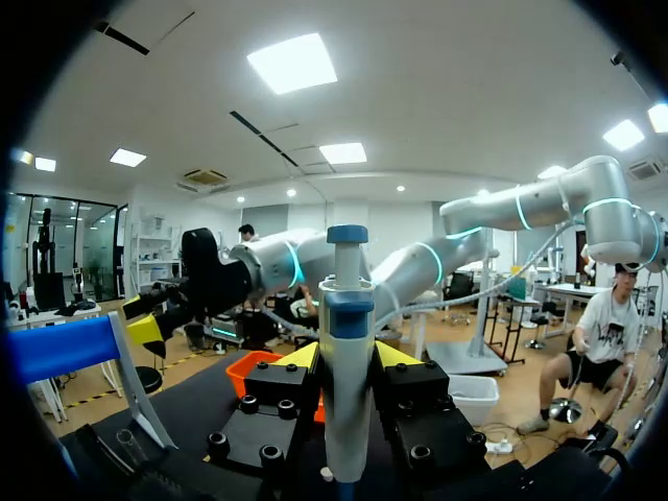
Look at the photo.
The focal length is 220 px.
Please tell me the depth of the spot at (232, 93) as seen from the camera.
around 56.4in

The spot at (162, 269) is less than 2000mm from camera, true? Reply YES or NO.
NO

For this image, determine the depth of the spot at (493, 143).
around 83.8in

